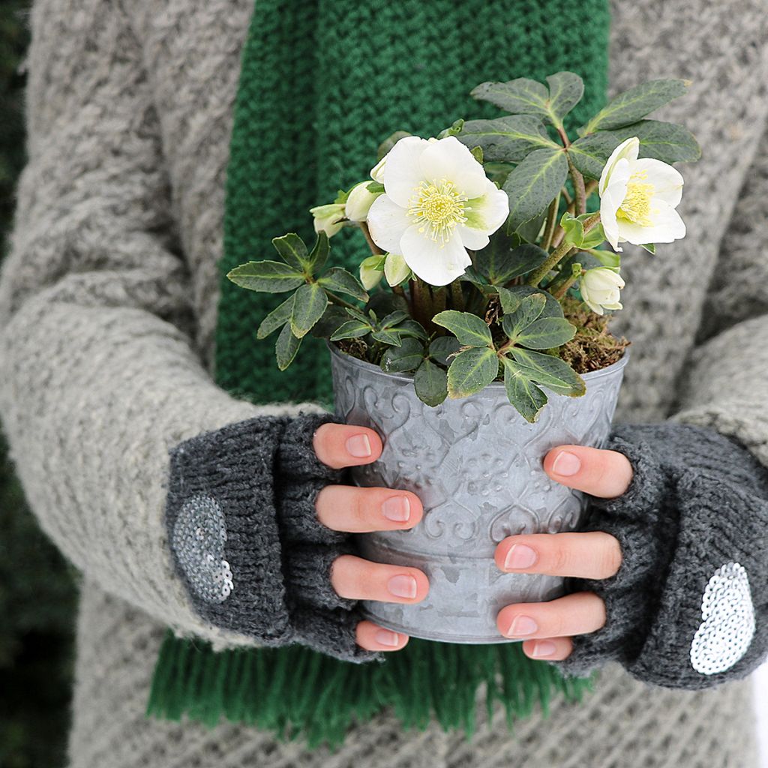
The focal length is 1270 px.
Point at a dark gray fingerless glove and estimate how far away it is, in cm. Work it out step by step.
Pixel: (259, 535)
Edges: (218, 430), (317, 649)
Apparent size = sqrt((317 - 218)^2 + (649 - 430)^2) = 240 px
Real size: about 10.7 cm
Depth = focal length * real size / apparent size = 1270 * 10.7 / 240 = 56.6 cm
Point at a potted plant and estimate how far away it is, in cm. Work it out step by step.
Pixel: (481, 322)
Edges: (397, 629), (550, 76)
Apparent size = sqrt((550 - 397)^2 + (629 - 76)^2) = 574 px
Real size: about 22.6 cm
Depth = focal length * real size / apparent size = 1270 * 22.6 / 574 = 50.0 cm
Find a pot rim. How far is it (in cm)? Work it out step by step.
Pixel: (491, 386)
Edges: (332, 354), (620, 370)
Apparent size = sqrt((620 - 332)^2 + (370 - 354)^2) = 288 px
Real size: about 11.6 cm
Depth = focal length * real size / apparent size = 1270 * 11.6 / 288 = 51.2 cm
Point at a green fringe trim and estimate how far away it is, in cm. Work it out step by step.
Pixel: (349, 685)
Edges: (153, 689), (592, 685)
Apparent size = sqrt((592 - 153)^2 + (689 - 685)^2) = 439 px
Real size: about 23.8 cm
Depth = focal length * real size / apparent size = 1270 * 23.8 / 439 = 68.9 cm
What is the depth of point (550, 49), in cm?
67.0
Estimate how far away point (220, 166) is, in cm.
74.9
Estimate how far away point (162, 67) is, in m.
0.74
